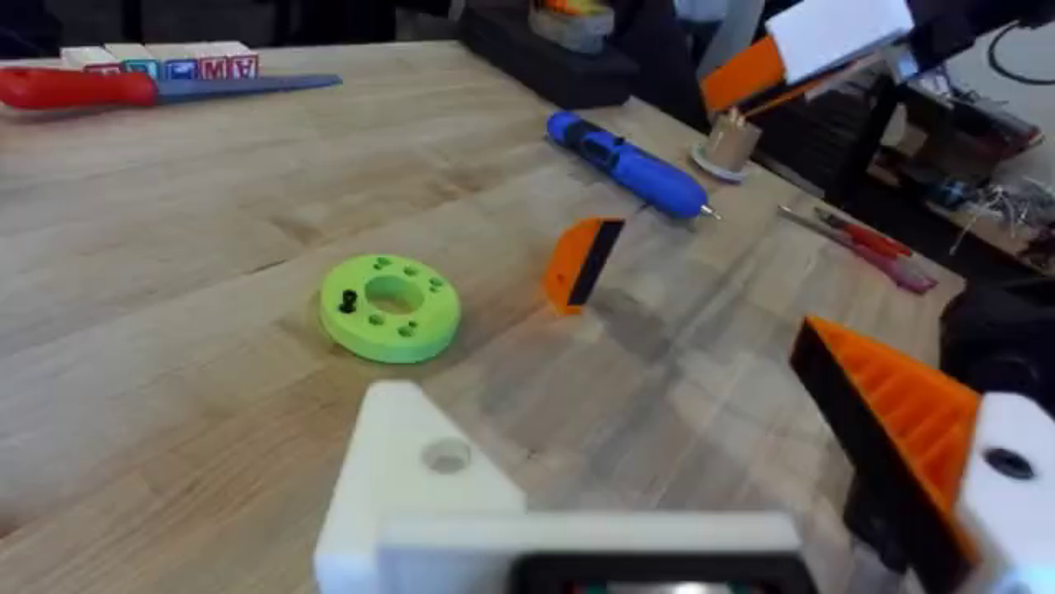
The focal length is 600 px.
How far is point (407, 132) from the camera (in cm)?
61.4
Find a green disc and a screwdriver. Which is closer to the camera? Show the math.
Green disc: pixel (389, 307), depth: about 39.8 cm
Screwdriver: pixel (665, 187), depth: about 64.0 cm
Depths: 39.8 < 64.0
Closer: green disc
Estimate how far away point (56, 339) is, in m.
0.31
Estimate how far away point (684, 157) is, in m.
0.82
